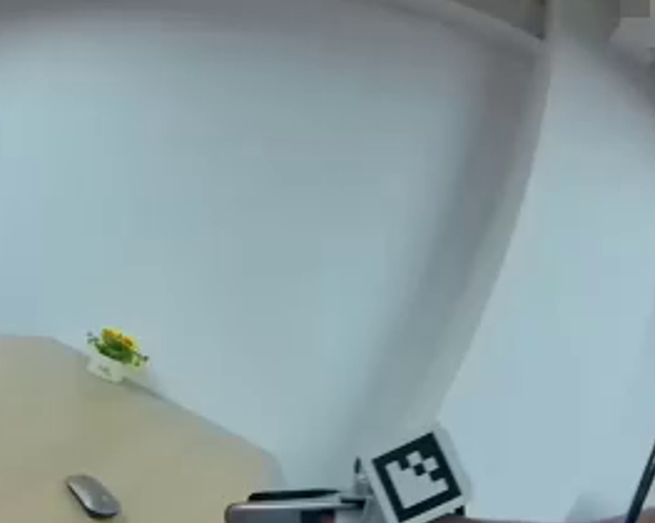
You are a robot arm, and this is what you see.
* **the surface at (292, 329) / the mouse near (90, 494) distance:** 0.94 meters
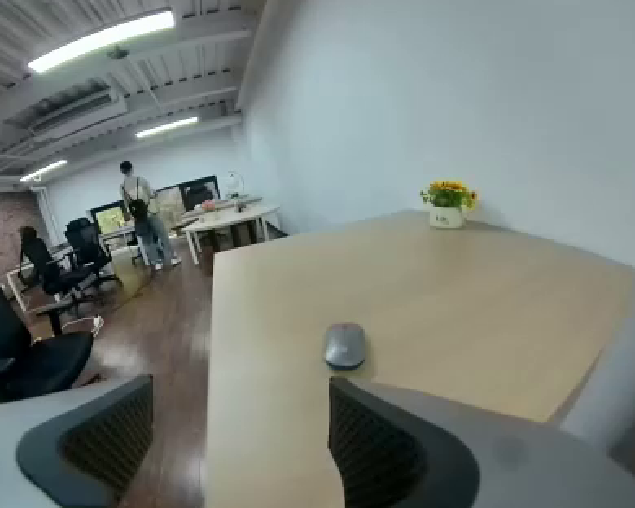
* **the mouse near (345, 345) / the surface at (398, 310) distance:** 0.17 meters
